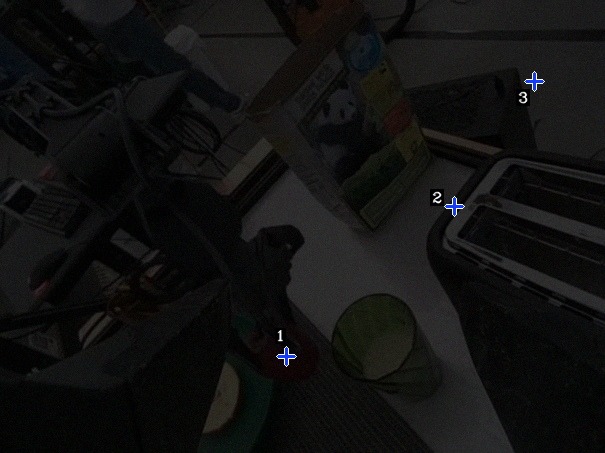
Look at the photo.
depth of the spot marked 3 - 208.9 centimeters.
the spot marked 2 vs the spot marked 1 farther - The spot marked 1.
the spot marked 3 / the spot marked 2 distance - 216.5 centimeters.
